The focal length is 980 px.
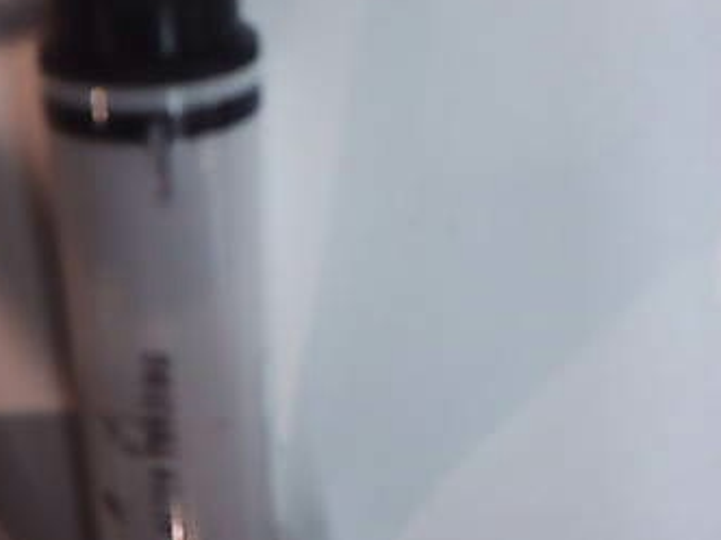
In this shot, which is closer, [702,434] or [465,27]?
[465,27]

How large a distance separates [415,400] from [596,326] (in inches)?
0.70

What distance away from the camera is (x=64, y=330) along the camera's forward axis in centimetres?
8.7

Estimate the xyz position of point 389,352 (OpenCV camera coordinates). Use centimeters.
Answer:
(0.3, 0.8, 9.1)

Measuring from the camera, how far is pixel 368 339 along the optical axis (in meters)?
0.090

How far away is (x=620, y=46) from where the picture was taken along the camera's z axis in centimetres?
7.9

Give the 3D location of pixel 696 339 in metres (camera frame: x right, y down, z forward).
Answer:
(0.031, 0.006, 0.093)

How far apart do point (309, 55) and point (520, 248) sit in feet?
0.084

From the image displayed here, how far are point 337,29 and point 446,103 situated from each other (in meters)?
0.011

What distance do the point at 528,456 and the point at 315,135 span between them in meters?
0.040

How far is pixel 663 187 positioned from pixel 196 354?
4.2cm

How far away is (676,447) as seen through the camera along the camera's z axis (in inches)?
3.92

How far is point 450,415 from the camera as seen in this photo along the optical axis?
95 mm

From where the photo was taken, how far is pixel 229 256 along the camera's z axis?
7.5cm

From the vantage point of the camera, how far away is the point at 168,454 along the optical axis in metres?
0.078

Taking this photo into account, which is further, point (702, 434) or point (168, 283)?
point (702, 434)

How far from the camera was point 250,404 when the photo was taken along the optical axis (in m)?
0.082

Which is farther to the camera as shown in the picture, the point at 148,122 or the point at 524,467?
the point at 524,467

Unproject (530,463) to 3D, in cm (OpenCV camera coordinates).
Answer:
(1.7, 1.9, 9.9)

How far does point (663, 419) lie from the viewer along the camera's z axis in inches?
3.85

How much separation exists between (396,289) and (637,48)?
0.028 meters
